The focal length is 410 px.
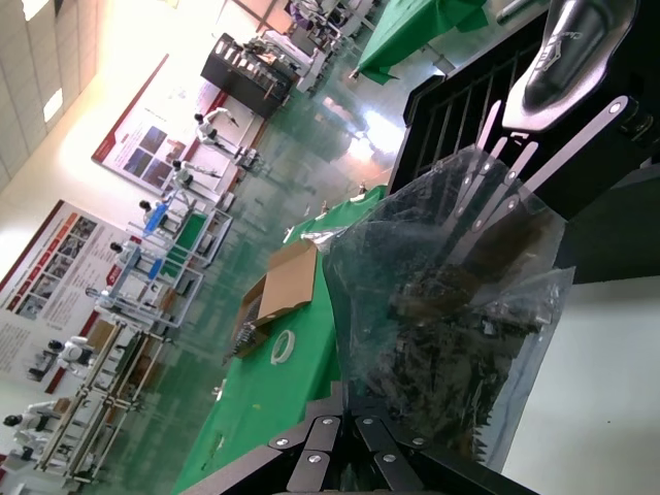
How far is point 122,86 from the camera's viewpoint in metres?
7.24

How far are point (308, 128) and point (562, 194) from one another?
5791 mm

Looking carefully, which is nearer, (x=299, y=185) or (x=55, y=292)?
(x=299, y=185)

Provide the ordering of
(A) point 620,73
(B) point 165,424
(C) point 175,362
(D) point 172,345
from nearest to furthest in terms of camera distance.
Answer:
(A) point 620,73 < (B) point 165,424 < (C) point 175,362 < (D) point 172,345

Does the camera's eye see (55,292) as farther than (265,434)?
Yes

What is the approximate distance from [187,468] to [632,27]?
138.3cm

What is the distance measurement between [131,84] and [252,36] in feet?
7.77

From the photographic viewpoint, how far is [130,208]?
7152 mm

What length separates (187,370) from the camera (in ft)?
16.40

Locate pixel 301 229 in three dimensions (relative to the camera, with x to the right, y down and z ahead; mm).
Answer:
(-89, -56, 1411)

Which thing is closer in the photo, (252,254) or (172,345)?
(252,254)

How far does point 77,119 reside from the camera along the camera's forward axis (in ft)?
22.75

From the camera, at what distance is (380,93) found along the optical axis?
399.2 cm

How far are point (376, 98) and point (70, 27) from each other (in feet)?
16.07

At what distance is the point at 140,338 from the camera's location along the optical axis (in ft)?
19.78

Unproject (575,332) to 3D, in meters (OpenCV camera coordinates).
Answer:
(0.269, 0.094, 0.434)

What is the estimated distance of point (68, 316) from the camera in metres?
6.63

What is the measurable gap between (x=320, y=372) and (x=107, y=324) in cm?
631.7

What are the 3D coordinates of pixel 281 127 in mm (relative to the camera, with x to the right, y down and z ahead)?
(-847, -2165, 7408)

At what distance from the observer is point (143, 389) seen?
19.915 feet

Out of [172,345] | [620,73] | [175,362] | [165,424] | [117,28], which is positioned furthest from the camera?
[117,28]

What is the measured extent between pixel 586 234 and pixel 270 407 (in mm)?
812

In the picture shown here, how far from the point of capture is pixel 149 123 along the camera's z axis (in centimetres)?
732.2
